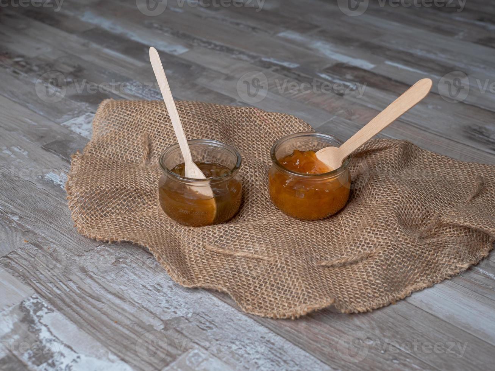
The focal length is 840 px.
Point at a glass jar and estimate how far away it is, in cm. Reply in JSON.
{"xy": [305, 185], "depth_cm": 71.9}
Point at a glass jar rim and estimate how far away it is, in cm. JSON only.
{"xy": [202, 180], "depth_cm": 70.2}
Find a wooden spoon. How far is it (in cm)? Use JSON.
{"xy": [177, 125], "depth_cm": 73.3}
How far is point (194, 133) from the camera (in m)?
0.804
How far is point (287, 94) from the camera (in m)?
1.031
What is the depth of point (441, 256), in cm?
71.0
